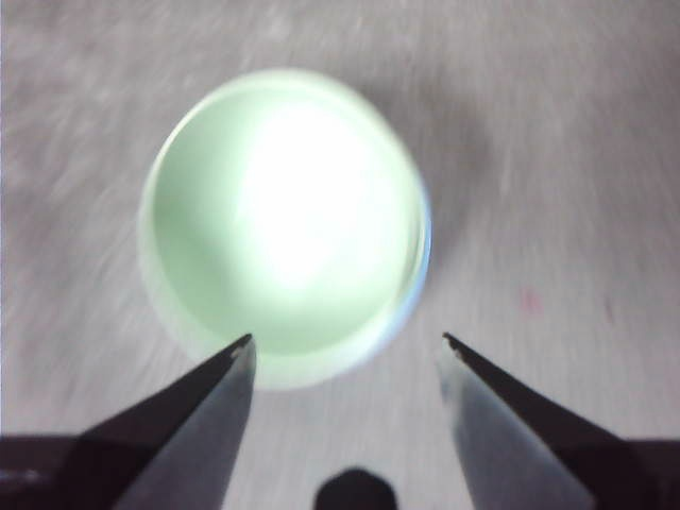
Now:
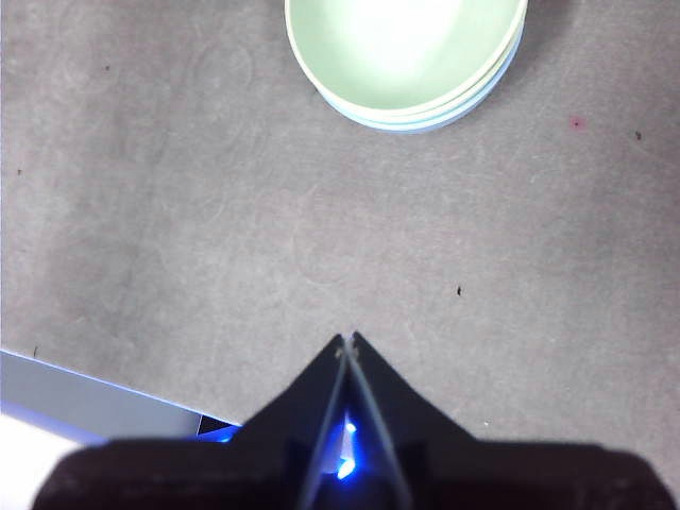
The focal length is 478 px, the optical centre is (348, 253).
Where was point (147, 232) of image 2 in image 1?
hidden
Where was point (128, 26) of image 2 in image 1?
[20, 242]
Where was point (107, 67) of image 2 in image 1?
[5, 291]
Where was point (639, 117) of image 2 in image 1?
[603, 283]
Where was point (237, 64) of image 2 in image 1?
[137, 271]
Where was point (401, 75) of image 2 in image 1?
[316, 264]
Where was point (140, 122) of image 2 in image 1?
[44, 351]
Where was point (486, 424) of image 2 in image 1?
out of view
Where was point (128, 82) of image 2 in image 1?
[26, 306]
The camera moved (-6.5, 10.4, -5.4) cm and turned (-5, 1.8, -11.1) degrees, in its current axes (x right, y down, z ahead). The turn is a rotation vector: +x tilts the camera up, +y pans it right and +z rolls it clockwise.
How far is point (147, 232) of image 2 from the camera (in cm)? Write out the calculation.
Match in image 1: hidden, so can't triangulate
Depth ≈ 38.7 cm
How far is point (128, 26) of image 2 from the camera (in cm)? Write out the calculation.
Match in image 1: (20, 242)
Lens distortion: small
Without the rotation = (20, 242) rotated by (5, -1.8, 11.1) degrees = (6, 133)
Disparity in x = 6 - 128 = -122 px
Pixels from centre = 6 - 348 = -342 px
Depth = (focal length · move right - pixels from centre · move ahead) / disparity = (478 · (-6.5) - (-342) · (-5.4)) / (-122) = (-3107 - 1846.8) / (-122) = -4953.8 / (-122) = 40.6 cm
